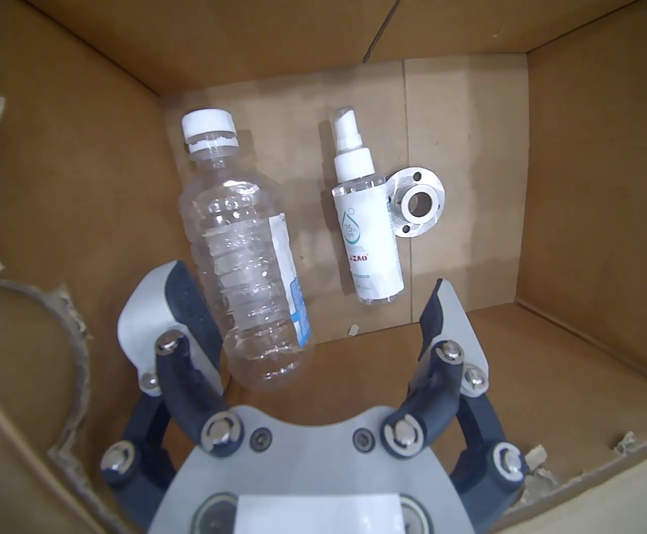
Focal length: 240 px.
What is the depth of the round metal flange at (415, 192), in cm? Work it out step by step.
Physical size ≈ 5.3 cm
Edge pixels: (412, 167), (422, 232)
Apparent size = √((422 − 412)² + (232 − 167)²) = 66 px
Depth = focal length × physical size ÷ apparent size = 240 × 5.3 ÷ 66 = 19.3 cm
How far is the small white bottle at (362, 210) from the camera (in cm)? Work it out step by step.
Physical size ≈ 14.3 cm
Edge pixels: (345, 107), (379, 302)
Apparent size = √((379 − 345)² + (302 − 107)²) = 198 px
Depth = focal length × physical size ÷ apparent size = 240 × 14.3 ÷ 198 = 17.3 cm
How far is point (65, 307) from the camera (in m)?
0.08
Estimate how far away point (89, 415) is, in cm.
7.9
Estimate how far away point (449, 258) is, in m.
0.22
